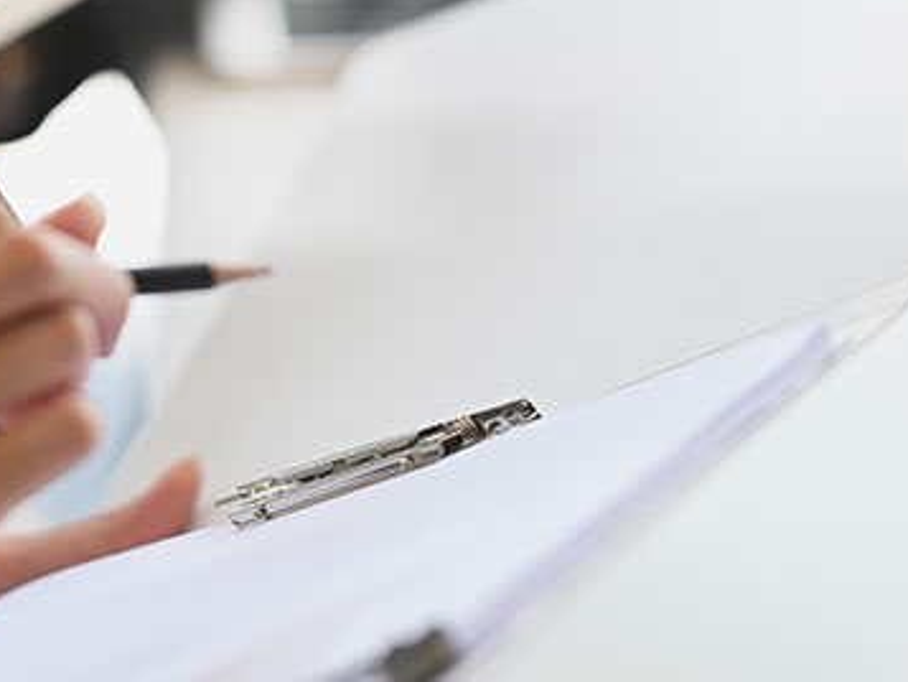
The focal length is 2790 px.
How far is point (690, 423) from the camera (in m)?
0.523
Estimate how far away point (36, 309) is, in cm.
53.6
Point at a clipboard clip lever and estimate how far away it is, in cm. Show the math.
Location: (367, 464)
Opposite edges: (217, 507), (537, 408)
Size in the image = √((537 - 217)² + (507 - 408)²) = 335 px
Actual size ≈ 6.7 cm
Depth = focal length · actual size / size in the image = 2790 · 6.7 / 335 = 55.8 cm
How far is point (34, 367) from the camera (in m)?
0.529
